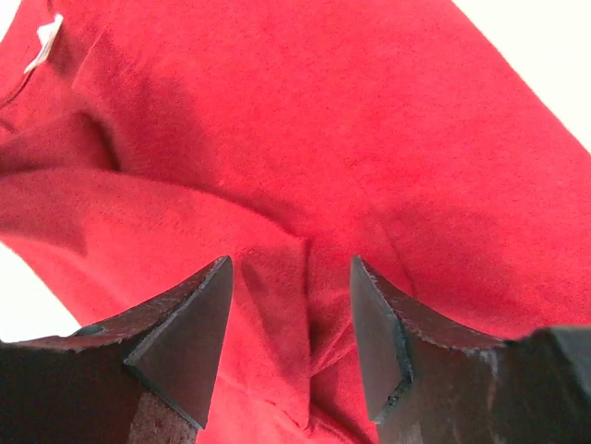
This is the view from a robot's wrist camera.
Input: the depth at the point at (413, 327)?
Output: approximately 7.7 centimeters
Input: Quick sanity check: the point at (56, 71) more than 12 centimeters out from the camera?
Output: yes
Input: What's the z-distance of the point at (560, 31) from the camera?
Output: approximately 12.5 centimeters
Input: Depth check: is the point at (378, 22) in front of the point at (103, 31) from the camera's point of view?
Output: yes
